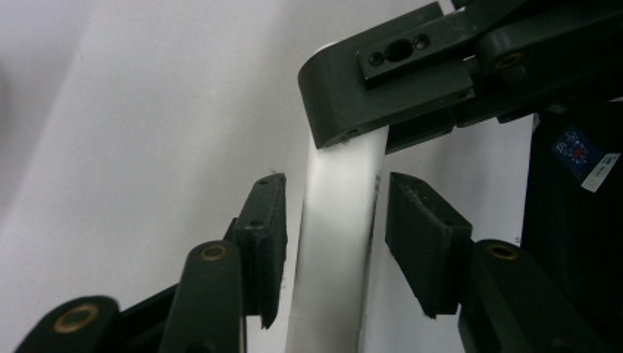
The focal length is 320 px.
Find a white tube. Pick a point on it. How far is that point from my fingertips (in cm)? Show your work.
Where the fingertips would meet: at (338, 198), depth ≈ 11.4 cm
White tube: at (344, 165), depth ≈ 7.1 cm
Ahead = object depth − fingertip depth = 7.1 − 11.4 = -4.3 cm
Right of the fingertips ≈ -0.2 cm
Down from the fingertips ≈ -1.0 cm
Distance = √(ahead² + right² + down²) = √((-4.3)² + (-0.2)² + (-1.0)²) = 4.4 cm
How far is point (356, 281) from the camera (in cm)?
7.0
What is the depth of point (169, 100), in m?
0.180
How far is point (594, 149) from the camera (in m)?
0.309
